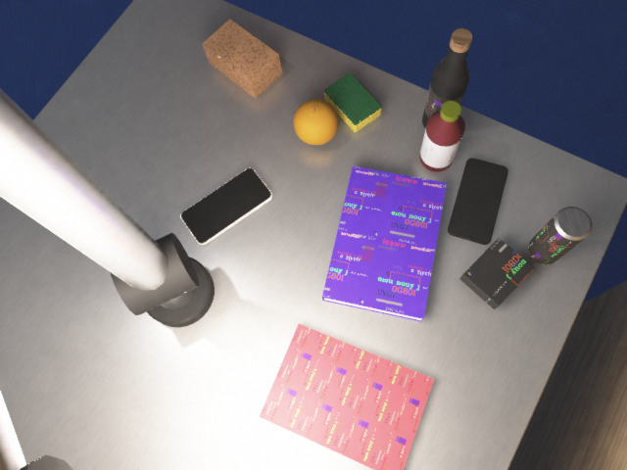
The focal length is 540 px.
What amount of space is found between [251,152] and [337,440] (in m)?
0.529

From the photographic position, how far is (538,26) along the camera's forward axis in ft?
6.529

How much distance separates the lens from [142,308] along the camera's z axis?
30.77 inches

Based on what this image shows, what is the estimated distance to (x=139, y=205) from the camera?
98.8 cm

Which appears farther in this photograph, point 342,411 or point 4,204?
point 4,204

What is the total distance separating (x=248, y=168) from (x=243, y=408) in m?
0.421

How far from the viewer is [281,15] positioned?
2.091 metres

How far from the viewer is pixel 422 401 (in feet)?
2.724

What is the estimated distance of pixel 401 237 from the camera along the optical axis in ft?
2.969

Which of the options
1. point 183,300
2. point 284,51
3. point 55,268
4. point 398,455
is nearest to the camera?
point 398,455

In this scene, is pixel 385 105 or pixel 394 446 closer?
pixel 394 446

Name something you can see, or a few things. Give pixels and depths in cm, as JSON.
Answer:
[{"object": "bottle", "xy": [442, 137], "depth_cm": 86.2}, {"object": "can", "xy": [559, 235], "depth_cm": 78.3}, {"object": "book", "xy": [347, 399], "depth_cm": 83.9}, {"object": "phone", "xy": [225, 206], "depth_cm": 96.6}]

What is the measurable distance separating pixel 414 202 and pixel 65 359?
65.0 cm

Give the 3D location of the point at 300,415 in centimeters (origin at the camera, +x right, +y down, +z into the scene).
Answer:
(-2.1, 28.2, 83.6)

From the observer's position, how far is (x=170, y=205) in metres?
0.983

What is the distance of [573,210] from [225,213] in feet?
1.857

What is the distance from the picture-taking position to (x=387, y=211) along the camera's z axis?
0.923 m

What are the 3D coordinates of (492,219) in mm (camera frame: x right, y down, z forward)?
(307, -26, 922)
